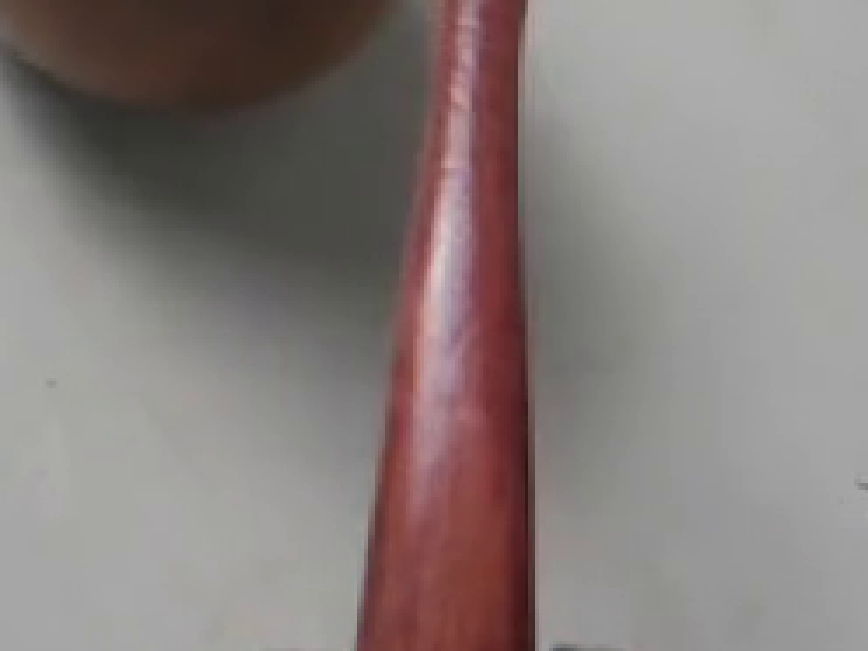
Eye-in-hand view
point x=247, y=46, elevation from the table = 4.7 centimetres
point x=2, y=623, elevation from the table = 0.0 centimetres
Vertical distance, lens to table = 26.0 centimetres
